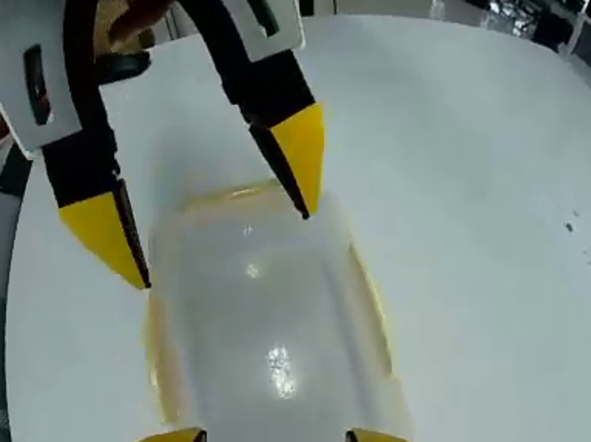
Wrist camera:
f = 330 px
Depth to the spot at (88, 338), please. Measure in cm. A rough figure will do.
20 centimeters.
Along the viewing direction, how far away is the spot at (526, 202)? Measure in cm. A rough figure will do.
28 centimeters.
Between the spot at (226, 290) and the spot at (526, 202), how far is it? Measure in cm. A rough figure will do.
31 centimeters.
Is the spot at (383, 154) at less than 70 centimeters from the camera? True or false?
True.
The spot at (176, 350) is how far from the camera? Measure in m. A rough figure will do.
0.20 meters.
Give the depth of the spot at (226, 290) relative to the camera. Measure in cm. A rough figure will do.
23 centimeters.
